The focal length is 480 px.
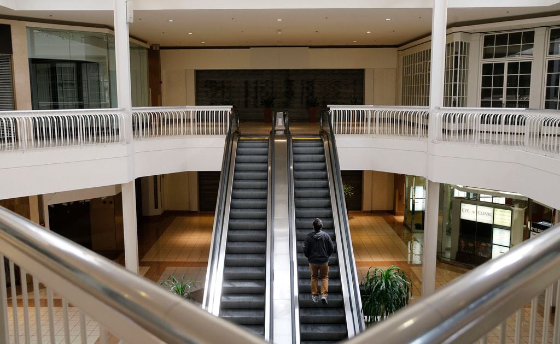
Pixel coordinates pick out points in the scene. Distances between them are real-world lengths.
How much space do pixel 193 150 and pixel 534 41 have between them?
1123 cm

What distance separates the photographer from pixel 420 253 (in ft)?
57.8

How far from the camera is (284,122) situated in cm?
1612

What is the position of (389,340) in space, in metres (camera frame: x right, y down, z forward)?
(0.18, 0.27, 0.77)

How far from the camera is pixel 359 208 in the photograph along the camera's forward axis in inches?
953

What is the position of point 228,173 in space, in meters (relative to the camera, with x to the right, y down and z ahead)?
(-1.41, 0.04, 13.12)

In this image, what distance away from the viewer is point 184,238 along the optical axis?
63.8 feet

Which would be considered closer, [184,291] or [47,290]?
[47,290]

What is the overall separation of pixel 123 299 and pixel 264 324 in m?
8.72

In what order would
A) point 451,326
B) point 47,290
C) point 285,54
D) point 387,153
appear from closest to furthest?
point 451,326, point 47,290, point 387,153, point 285,54

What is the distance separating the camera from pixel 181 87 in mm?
23688

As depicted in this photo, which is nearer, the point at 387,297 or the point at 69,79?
the point at 387,297

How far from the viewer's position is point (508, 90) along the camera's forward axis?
15.9 m

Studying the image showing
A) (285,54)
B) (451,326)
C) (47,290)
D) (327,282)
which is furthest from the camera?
(285,54)

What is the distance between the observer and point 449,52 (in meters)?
16.9

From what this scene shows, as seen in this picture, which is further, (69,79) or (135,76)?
(135,76)

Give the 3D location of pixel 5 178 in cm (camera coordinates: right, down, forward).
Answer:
(-603, 15, 1055)

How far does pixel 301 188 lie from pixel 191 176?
1181cm

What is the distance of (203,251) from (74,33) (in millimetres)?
8692

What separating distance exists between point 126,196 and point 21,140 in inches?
116

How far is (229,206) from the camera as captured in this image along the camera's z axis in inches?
469

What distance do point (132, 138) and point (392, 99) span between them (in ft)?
47.8

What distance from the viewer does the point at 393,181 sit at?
78.2 feet
